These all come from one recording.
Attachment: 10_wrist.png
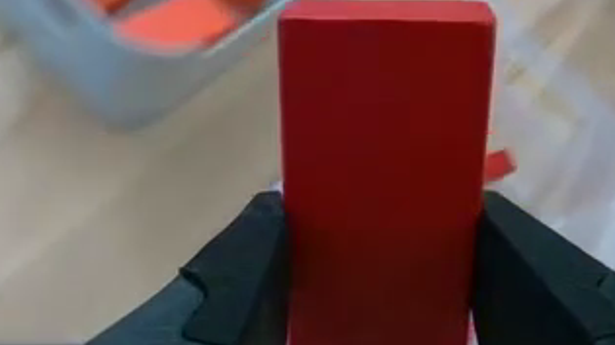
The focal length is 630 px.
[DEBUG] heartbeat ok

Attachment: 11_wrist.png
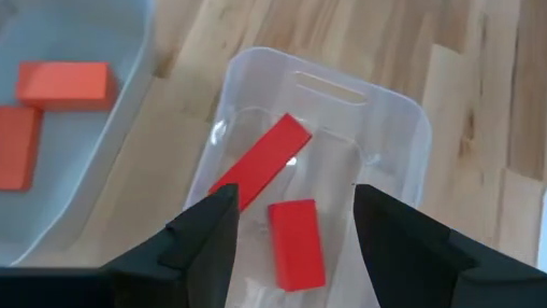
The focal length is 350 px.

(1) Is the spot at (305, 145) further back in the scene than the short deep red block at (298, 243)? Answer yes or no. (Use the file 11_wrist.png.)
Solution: yes
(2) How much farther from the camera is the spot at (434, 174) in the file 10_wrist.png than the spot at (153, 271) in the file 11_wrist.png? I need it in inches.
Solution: 1.4 inches
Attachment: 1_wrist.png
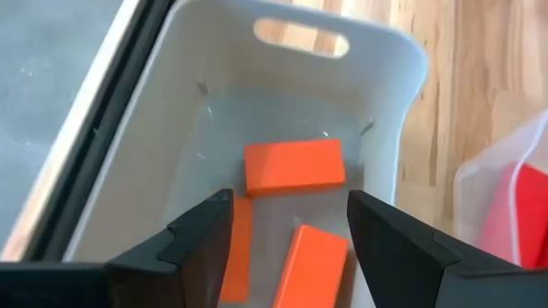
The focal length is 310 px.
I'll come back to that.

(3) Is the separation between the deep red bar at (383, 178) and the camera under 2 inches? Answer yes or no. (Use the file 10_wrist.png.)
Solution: no
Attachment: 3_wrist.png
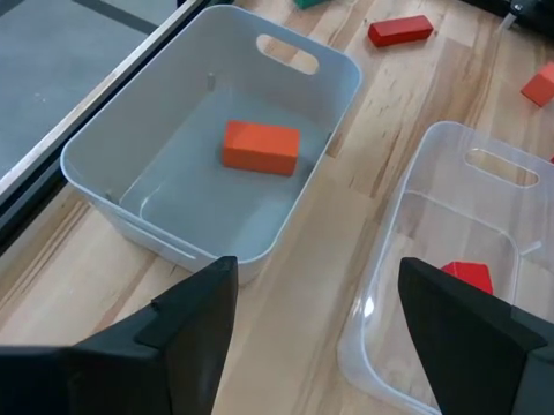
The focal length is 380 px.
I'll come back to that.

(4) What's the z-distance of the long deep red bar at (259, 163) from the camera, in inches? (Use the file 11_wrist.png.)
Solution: 10.6 inches
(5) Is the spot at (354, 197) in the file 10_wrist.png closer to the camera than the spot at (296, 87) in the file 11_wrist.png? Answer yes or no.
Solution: yes
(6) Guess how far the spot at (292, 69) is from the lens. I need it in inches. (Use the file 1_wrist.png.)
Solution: 8.4 inches
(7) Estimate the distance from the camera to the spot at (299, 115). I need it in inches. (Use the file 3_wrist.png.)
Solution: 14.2 inches
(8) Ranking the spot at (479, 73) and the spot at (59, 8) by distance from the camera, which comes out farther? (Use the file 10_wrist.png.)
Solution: the spot at (59, 8)
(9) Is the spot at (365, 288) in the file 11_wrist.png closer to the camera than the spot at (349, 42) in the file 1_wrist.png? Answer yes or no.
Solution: no
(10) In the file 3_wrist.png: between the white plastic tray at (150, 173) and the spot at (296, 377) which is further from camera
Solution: the white plastic tray at (150, 173)
